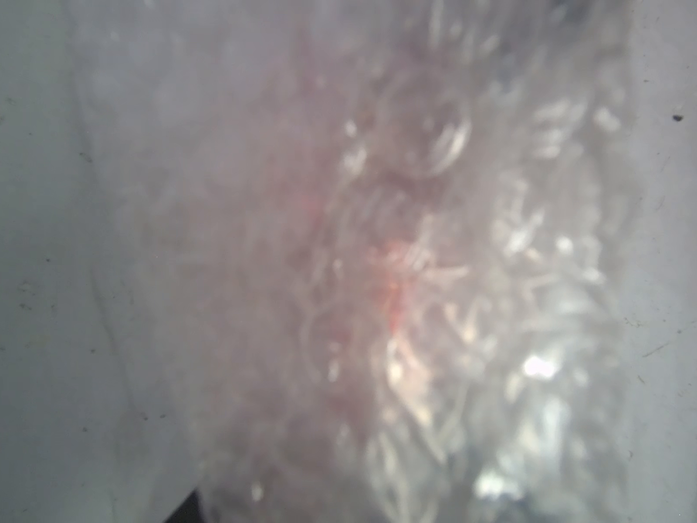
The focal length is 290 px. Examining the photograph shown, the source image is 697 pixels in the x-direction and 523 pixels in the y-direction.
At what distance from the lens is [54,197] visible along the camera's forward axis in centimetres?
10.8

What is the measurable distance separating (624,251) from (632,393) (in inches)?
2.21

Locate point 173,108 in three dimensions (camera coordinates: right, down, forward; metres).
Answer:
(-0.058, -0.048, 0.101)

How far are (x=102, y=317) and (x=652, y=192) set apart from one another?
214 mm

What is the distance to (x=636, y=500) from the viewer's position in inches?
4.66

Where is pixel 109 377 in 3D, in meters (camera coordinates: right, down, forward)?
(-0.087, 0.040, 0.113)

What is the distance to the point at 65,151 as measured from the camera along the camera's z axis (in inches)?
4.18

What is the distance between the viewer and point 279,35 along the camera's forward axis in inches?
3.88

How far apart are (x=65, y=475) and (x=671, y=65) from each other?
27.2 cm

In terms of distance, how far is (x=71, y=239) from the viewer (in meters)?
0.109

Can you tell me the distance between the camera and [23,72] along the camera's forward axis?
0.104 meters

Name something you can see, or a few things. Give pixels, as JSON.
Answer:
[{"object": "small wine bottle", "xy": [391, 275]}]

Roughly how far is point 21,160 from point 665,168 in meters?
0.237

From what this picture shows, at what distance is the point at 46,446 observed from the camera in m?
0.115

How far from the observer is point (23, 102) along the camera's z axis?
10.5cm
